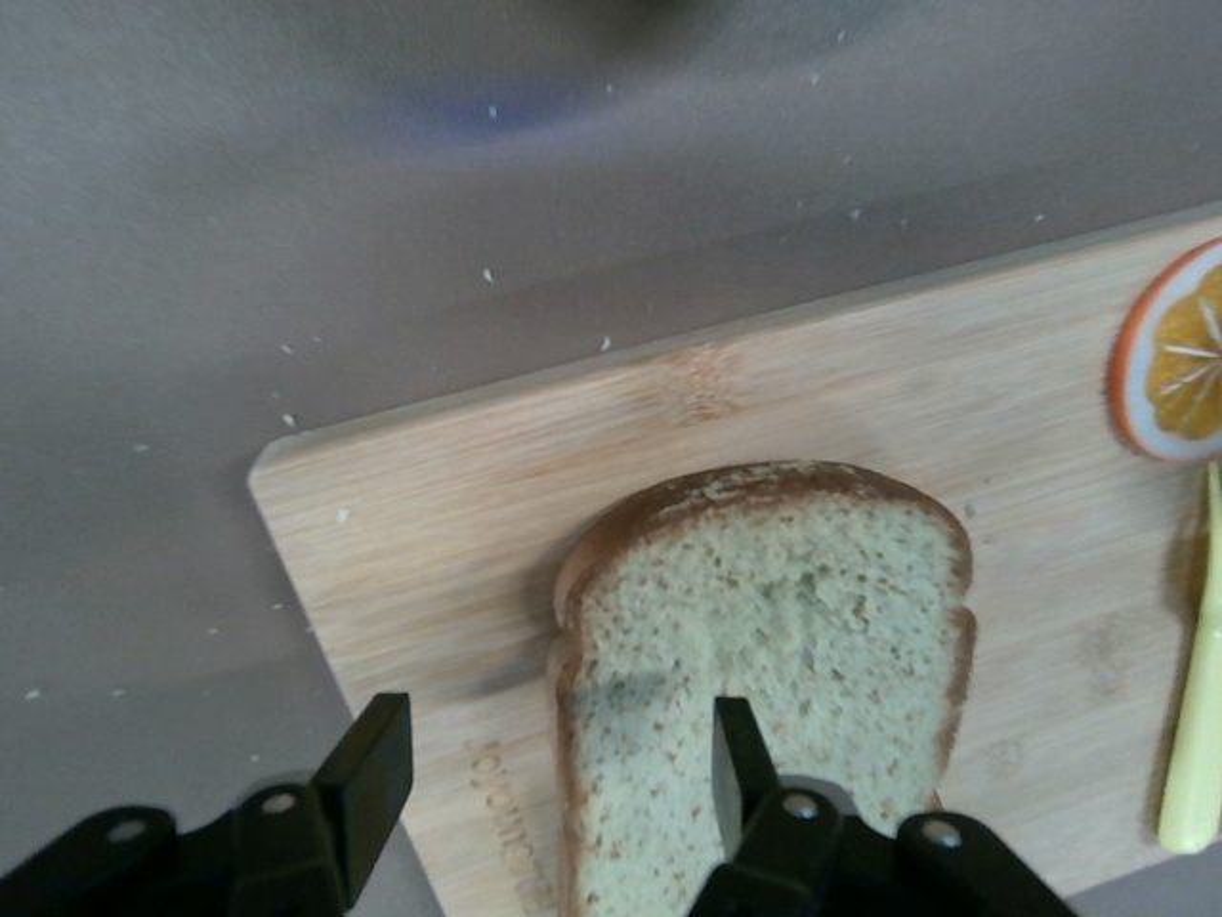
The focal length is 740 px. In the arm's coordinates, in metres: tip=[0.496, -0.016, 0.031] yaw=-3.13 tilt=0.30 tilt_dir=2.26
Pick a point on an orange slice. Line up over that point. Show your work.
Orange slice: pixel (1169, 348)
Where the gripper would land: (562, 711)
Offset right in the picture ≈ 0.157 m
Offset up in the picture ≈ 0.074 m
Picture right, in the arm's axes = (cos(yaw), sin(yaw)) = (cos(-3.13), sin(-3.13)) = (-1.000, -0.012)
Picture up, in the arm's axes = (-sin(yaw), cos(yaw)) = (0.012, -1.000)
Move = offset right * picture right + offset up * picture up = 0.157 * (-1.000, -0.012) + 0.074 * (0.012, -1.000) = (-0.156, -0.076) m
Target = tip + move = (0.496, -0.016) + (-0.156, -0.076) = (0.340, -0.092) m
Length of the move = sqrt((-0.156)^2 + (-0.076)^2) = 0.174 m
Lined up before moving (within 0.02 m)? 0.174 >= 0.02, so no
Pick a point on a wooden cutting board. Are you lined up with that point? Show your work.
Wooden cutting board: pixel (426, 520)
Where the gripper would land: (562, 711)
Offset right in the picture ≈ -0.026 m
Offset up in the picture ≈ 0.044 m
Picture right, in the arm's axes = (cos(yaw), sin(yaw)) = (cos(-3.13), sin(-3.13)) = (-1.000, -0.012)
Picture up, in the arm's axes = (-sin(yaw), cos(yaw)) = (0.012, -1.000)
Move = offset right * picture right + offset up * picture up = -0.026 * (-1.000, -0.012) + 0.044 * (0.012, -1.000) = (0.027, -0.044) m
Target = tip + move = (0.496, -0.016) + (0.027, -0.044) = (0.523, -0.060) m
Length of the move = sqrt(0.027^2 + (-0.044)^2) = 0.052 m
Lined up (within 0.02 m)? 0.052 >= 0.02, so no
